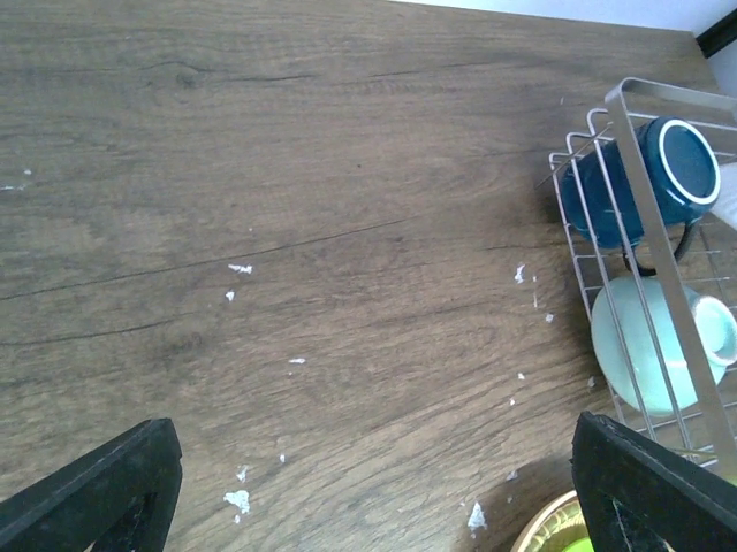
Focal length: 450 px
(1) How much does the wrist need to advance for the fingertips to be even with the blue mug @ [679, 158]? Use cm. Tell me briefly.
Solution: About 27.6 centimeters.
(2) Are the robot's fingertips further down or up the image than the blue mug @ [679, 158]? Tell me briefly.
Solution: In the image, the robot's fingertips appear further down.
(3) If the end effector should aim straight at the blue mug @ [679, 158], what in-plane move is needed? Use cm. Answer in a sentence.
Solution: Move the gripper 23.3 centimeters right and 1.3 centimeters up.
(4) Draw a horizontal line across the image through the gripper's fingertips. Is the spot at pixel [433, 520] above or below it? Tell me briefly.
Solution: The spot at pixel [433, 520] appears below the gripper's fingertips in the image.
